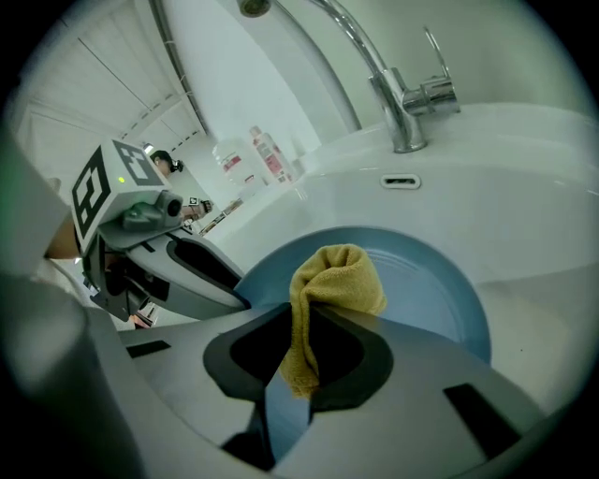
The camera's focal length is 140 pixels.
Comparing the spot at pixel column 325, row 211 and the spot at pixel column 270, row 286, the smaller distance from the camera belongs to the spot at pixel column 270, row 286.
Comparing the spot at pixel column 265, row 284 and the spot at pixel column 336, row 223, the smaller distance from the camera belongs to the spot at pixel column 265, row 284.
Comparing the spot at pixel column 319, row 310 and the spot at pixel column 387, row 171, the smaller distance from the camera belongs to the spot at pixel column 319, row 310.
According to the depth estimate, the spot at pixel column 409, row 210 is 15.5 cm from the camera.
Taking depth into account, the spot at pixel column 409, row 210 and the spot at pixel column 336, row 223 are 17.3 cm apart.
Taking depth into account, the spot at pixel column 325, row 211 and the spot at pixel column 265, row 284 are 24.5 cm apart.
